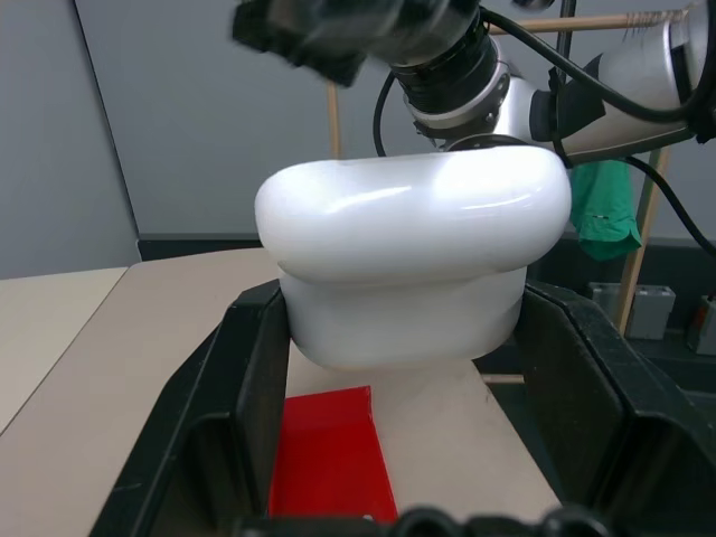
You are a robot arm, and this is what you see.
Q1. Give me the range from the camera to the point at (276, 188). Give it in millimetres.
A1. 75

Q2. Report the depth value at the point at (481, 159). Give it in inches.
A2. 2.9

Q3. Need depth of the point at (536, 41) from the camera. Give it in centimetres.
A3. 24.9

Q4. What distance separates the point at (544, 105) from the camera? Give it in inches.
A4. 11.3

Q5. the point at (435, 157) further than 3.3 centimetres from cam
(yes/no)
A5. Yes

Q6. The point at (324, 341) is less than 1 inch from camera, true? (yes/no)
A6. No

